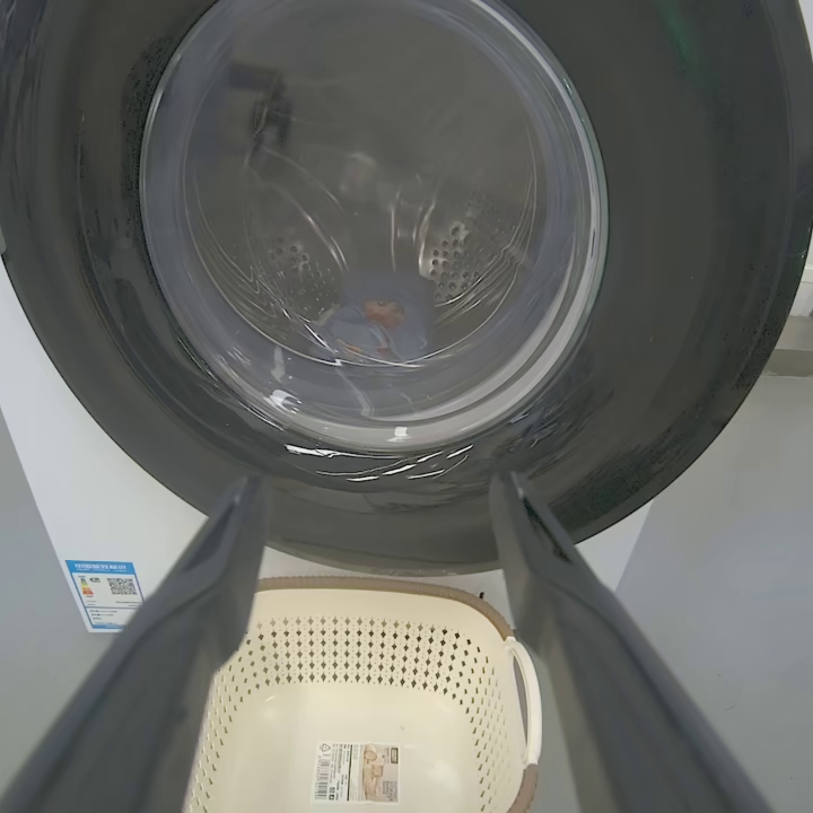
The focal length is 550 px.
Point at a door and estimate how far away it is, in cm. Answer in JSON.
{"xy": [377, 483], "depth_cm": 41.0}
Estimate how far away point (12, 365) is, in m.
0.392
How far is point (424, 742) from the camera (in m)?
0.498
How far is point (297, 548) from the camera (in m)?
0.401
